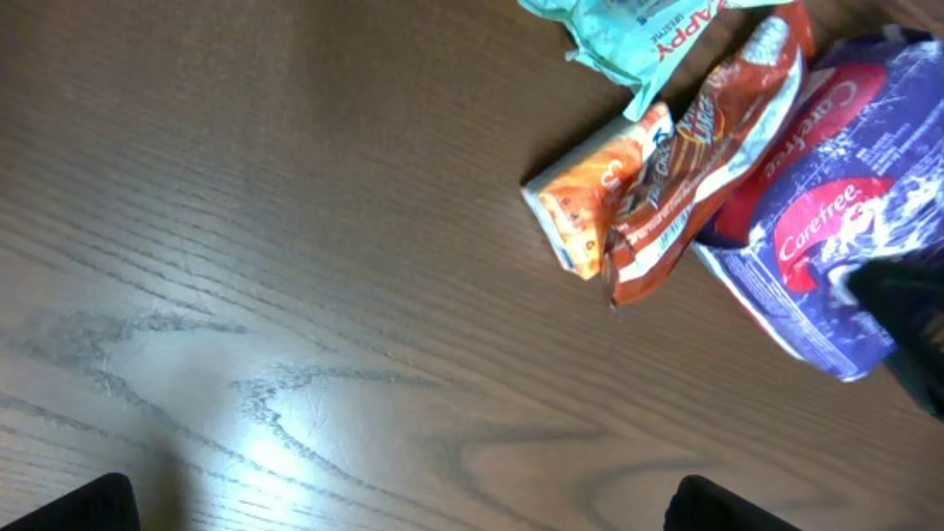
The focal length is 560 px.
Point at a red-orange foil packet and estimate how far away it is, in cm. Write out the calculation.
Pixel: (701, 163)
Endpoints: (677, 132), (744, 179)
Apparent size = √((744 - 677)² + (179 - 132)²) = 82 px
Real size ≈ 3.7 cm
Distance = focal length · real size / apparent size = 560 · 3.7 / 82 = 25.3 cm
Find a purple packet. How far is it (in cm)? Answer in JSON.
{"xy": [838, 202], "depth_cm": 24.6}
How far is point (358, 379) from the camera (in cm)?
29.9
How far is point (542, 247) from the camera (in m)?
0.292
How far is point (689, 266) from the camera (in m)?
0.310
